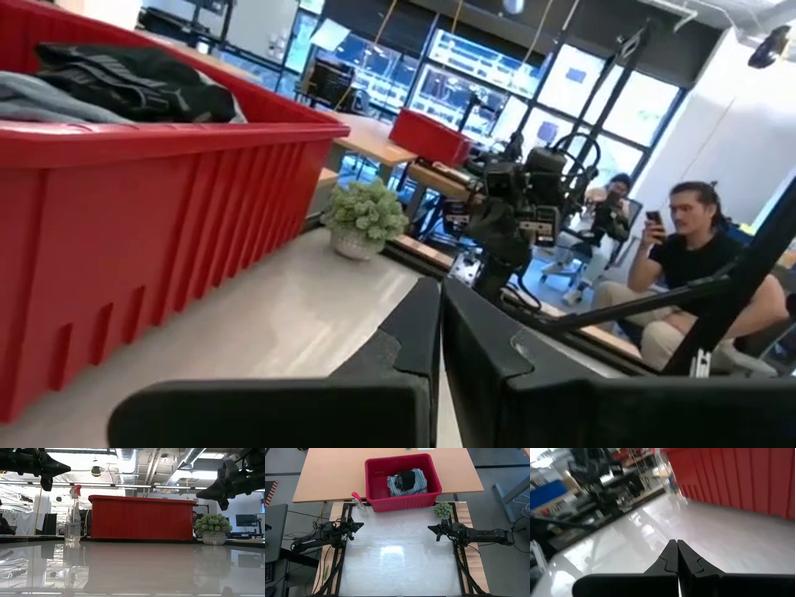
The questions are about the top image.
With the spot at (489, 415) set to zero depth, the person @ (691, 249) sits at 7.1 feet.
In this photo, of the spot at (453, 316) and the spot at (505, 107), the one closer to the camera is the spot at (453, 316).
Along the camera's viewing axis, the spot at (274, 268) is 2.0 feet out.
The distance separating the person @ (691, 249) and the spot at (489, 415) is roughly 8.8 feet.
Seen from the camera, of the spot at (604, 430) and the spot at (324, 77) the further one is the spot at (324, 77).
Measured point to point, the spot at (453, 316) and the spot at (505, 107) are 15.0 feet apart.
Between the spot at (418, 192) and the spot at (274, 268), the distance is 5.7 feet.
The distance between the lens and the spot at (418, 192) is 7.6 feet.
